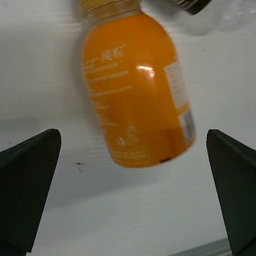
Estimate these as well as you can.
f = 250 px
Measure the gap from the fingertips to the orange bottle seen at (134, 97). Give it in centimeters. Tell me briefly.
The orange bottle seen at (134, 97) lies roughly 2.3 centimetres from the fingertips.

